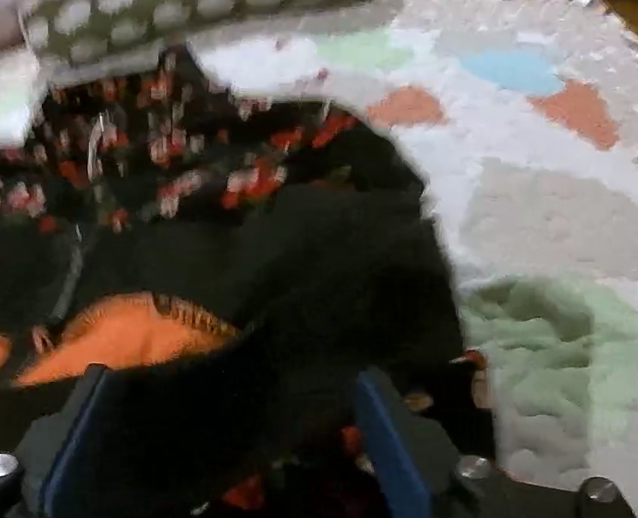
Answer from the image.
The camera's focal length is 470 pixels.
camera to point x=39, y=488 distance pls
=> Approx. 6.2 centimeters
camera to point x=403, y=202 distance pls
=> Approx. 18.7 centimeters
camera to point x=153, y=242 distance pls
=> Approx. 18.9 centimeters
